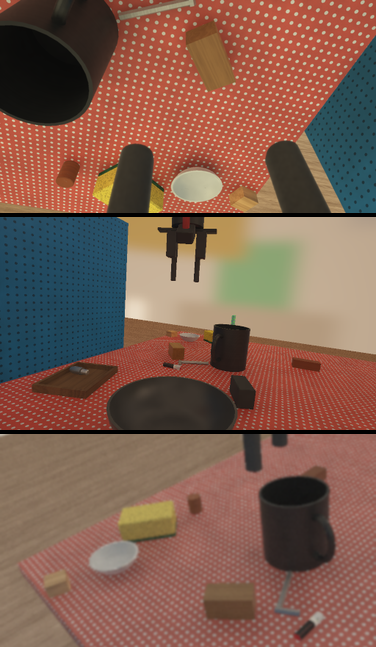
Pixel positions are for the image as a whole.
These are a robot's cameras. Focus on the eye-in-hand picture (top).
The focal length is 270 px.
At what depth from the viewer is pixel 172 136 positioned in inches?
15.01

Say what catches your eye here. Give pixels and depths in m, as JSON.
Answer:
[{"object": "cylinder", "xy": [68, 174], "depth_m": 0.390}, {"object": "block", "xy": [209, 56], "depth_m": 0.271}, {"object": "bowl", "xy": [196, 185], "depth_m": 0.442}, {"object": "mug", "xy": [47, 65], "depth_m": 0.285}]

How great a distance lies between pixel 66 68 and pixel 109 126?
0.102 metres

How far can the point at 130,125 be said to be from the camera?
0.368 m

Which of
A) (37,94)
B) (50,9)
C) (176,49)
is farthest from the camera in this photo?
(176,49)

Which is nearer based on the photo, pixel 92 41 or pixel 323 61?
pixel 92 41

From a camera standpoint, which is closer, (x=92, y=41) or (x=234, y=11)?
(x=92, y=41)

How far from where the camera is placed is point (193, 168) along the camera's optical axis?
398 mm

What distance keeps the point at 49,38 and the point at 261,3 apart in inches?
8.71

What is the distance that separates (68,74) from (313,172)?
1478 millimetres

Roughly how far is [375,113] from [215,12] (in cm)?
61.0

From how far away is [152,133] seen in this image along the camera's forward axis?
378 mm

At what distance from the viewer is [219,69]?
0.280 metres

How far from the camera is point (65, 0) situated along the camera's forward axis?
18.3 centimetres

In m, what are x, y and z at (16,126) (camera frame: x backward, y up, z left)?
(-0.368, -0.027, 0.229)

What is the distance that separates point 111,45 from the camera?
260mm

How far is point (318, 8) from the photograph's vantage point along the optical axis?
275mm

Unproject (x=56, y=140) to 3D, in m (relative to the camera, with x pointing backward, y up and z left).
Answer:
(-0.383, -0.047, 0.183)
